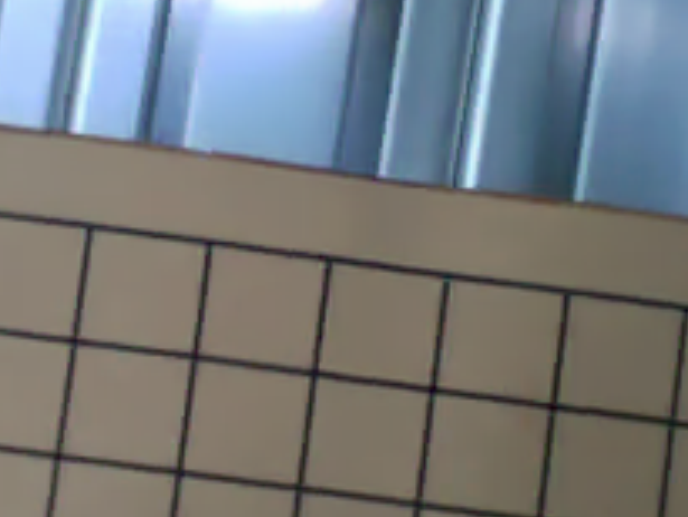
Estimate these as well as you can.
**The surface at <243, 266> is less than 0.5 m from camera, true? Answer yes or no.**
Yes.

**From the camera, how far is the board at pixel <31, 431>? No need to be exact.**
0.29 m.

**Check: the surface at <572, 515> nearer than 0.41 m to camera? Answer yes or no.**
Yes.

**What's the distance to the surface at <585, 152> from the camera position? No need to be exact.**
0.31 m.

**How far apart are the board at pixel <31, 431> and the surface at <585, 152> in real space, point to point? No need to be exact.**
0.12 m.

